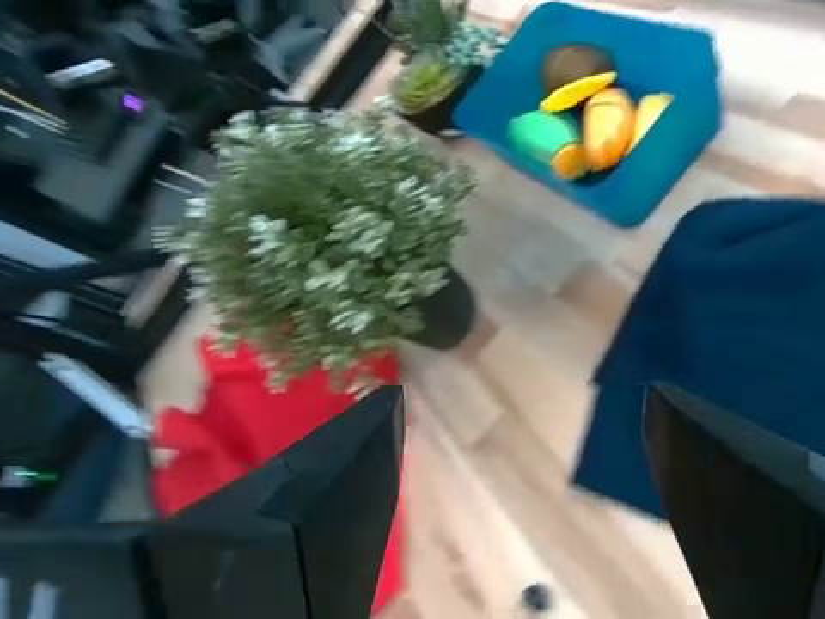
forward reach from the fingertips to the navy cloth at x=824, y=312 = 18.0 cm
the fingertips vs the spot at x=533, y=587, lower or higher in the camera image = higher
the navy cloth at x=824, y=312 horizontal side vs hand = right
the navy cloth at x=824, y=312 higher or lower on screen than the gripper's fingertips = higher
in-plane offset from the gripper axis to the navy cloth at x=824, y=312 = 17.2 cm right, 4.9 cm down
